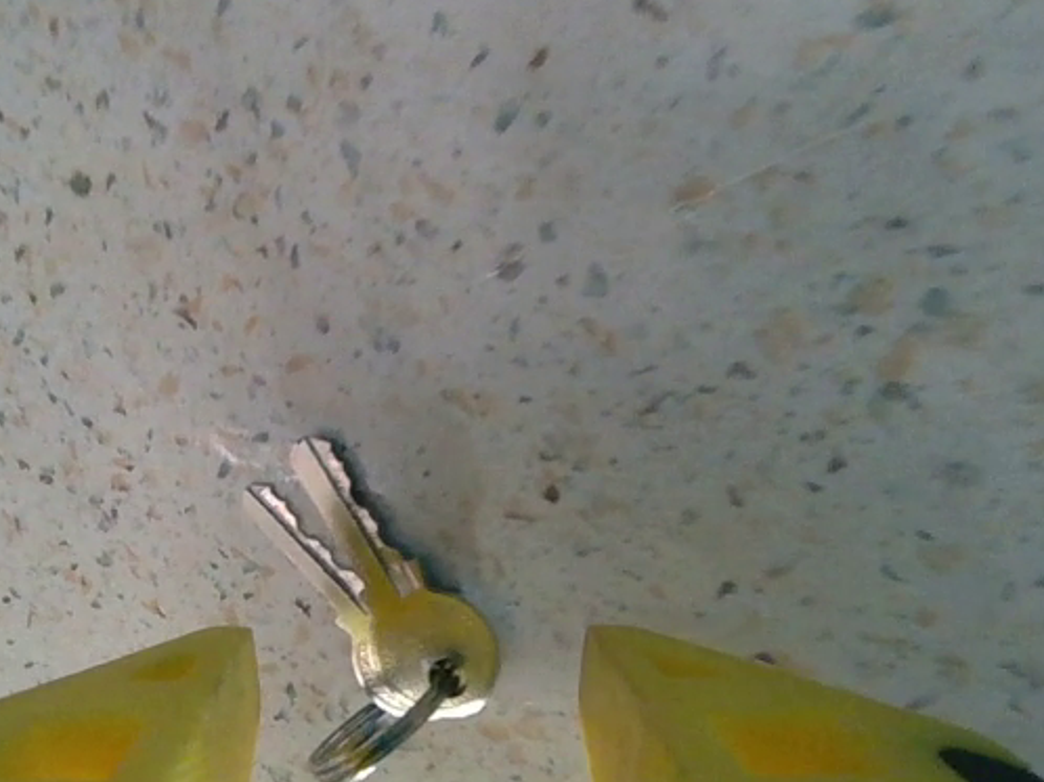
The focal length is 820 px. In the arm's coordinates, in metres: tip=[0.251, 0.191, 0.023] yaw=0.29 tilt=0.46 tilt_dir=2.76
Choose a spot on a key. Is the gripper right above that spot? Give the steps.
Key: pixel (338, 554)
Going straight down, the gripper lands at: (452, 617)
Error right in the image ≈ -0.016 m
Error up in the image ≈ 0.006 m
Image right, in the arm's axes = (cos(yaw), sin(yaw)) = (cos(0.29), sin(0.29)) = (0.958, 0.286)
Image up, in the arm's axes = (-sin(yaw), cos(yaw)) = (-0.286, 0.958)
Move = error right × image right + error up × image up = -0.016 × (0.958, 0.286) + 0.006 × (-0.286, 0.958) = (-0.017, 0.001) m
Goal = tip + move = (0.251, 0.191) + (-0.017, 0.001) = (0.234, 0.192) m
Length of the move = √((-0.017)² + 0.001²) = 0.017 m
Lined up (within 0.02 m)? 0.017 < 0.02, so yes
